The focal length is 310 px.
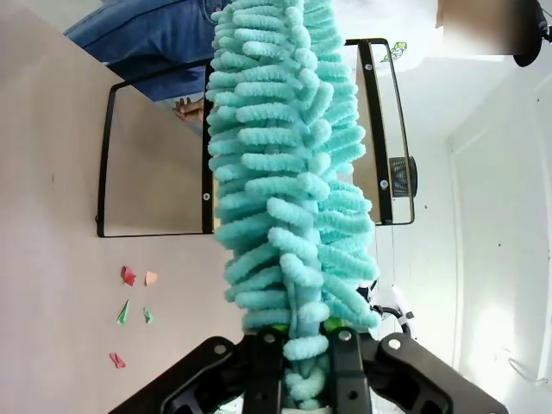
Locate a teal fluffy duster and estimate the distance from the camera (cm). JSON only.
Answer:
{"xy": [289, 165], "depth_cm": 11.2}

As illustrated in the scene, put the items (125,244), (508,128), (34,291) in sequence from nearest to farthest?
(34,291), (125,244), (508,128)

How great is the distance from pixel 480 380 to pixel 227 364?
3.446 meters

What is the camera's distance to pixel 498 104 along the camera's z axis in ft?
6.848

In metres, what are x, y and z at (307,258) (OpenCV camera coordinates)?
(0.011, 0.016, 0.108)

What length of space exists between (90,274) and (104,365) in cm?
11.8

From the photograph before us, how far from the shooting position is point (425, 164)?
3.331 metres

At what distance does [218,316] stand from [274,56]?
68.2 cm

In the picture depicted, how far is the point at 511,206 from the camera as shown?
2.078 meters

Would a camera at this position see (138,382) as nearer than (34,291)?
No

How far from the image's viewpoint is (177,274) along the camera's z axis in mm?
541

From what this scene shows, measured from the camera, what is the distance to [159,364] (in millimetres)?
440

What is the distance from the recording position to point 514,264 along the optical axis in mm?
2015

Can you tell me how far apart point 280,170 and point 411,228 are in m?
3.550

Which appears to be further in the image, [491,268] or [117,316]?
[491,268]

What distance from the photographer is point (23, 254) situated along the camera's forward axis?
229 mm

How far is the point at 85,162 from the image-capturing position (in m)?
0.328

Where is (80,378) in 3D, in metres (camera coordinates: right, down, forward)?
(-0.226, 0.192, 0.274)
